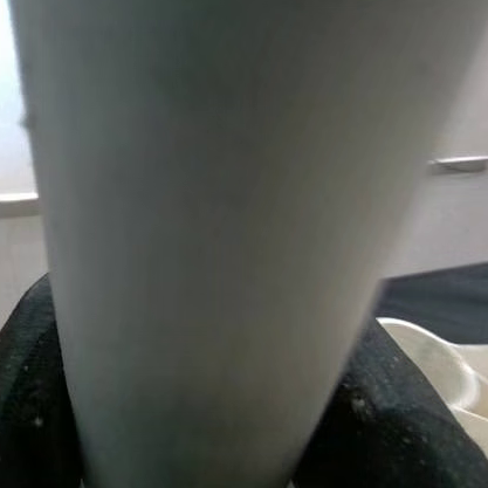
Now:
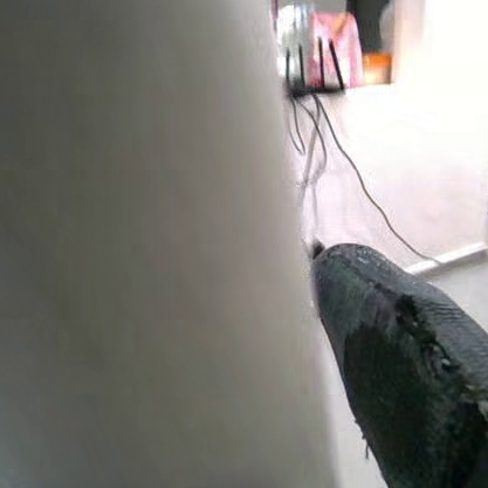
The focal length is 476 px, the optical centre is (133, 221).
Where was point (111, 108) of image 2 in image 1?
out of view
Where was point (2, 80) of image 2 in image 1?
out of view
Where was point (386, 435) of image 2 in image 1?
on the gripper
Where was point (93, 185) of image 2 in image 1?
out of view
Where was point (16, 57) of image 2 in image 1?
out of view
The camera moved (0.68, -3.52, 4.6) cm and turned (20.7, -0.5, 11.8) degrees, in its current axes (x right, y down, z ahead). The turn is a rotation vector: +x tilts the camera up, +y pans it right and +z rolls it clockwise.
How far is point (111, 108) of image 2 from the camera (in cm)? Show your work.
Match in image 1: out of view, so can't triangulate
Depth by eye: about 4.1 cm
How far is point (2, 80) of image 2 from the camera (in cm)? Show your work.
Match in image 1: out of view, so can't triangulate
Depth by eye: about 3.8 cm
